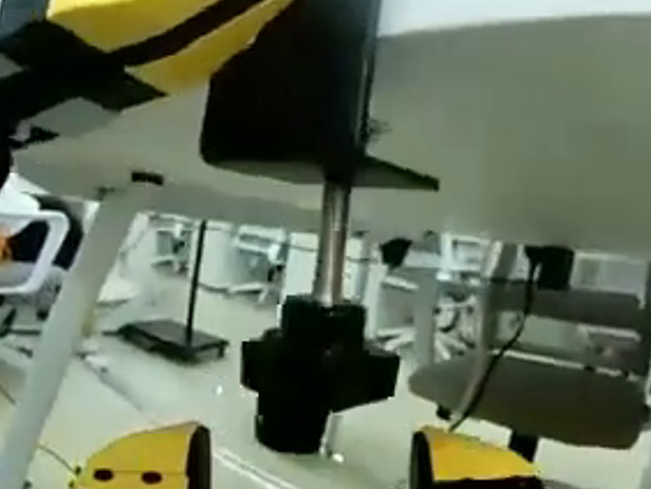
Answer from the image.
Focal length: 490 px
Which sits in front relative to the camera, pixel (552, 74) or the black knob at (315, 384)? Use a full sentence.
Checking pixel (552, 74) against the black knob at (315, 384), the one with less depth is pixel (552, 74).
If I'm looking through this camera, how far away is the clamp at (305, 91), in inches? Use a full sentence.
The camera sees the clamp at (305, 91) at a depth of 3.7 in.
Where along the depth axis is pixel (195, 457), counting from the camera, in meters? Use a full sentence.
Pixel (195, 457) lies at roughly 0.093 m from the camera.
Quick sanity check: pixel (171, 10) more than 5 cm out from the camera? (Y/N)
Y.
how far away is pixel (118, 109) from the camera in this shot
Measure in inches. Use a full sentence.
In camera coordinates, pixel (118, 109) has a depth of 5.0 in.
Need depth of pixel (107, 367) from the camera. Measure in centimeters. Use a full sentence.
Relative to the camera, pixel (107, 367) sits at a depth of 172.1 cm.
